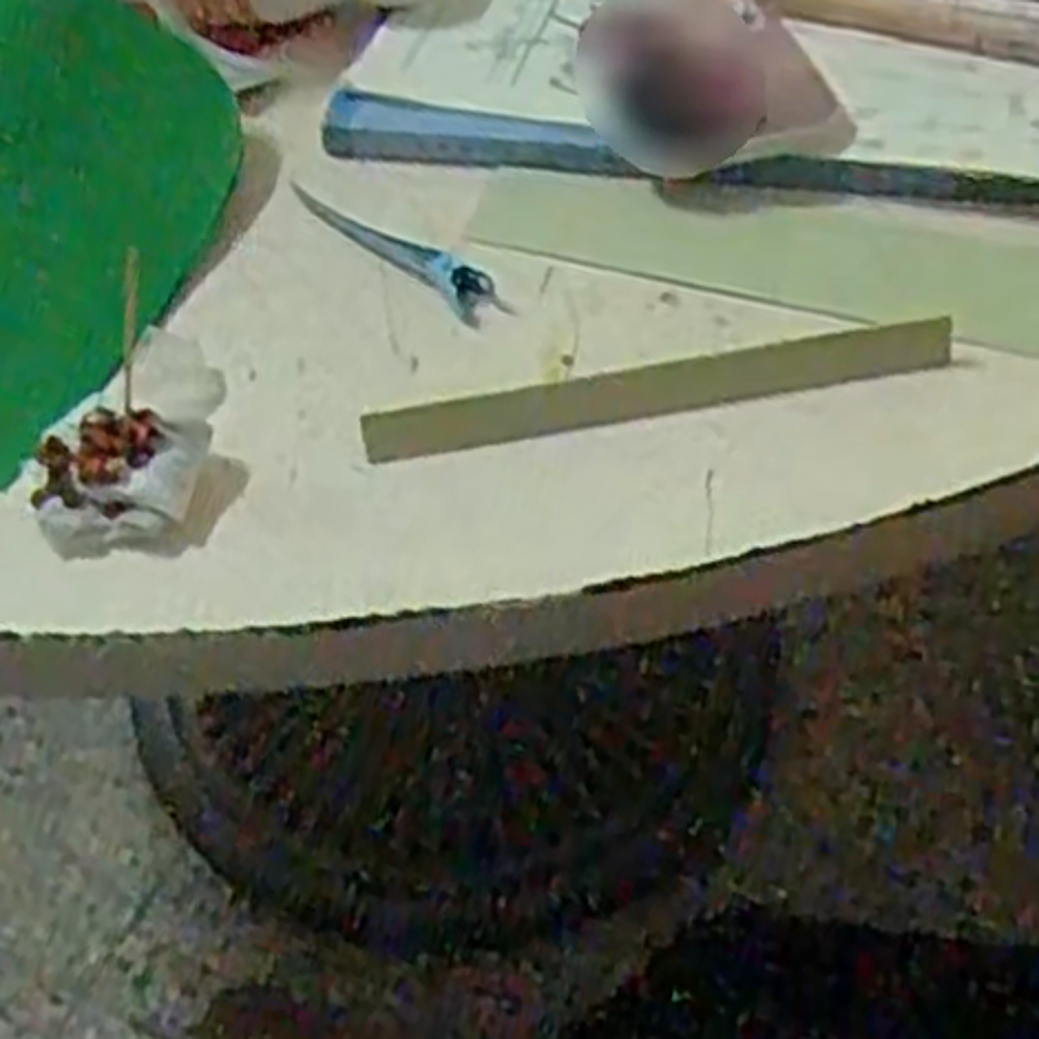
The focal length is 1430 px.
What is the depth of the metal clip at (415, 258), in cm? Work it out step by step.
Edge pixels: (293, 184), (479, 316)
True size ≈ 6.6 cm
Size in pixels = √((479 - 293)² + (316 - 184)²) = 228 px
Distance = focal length · true size / size in pixels = 1430 · 6.6 / 228 = 41.4 cm
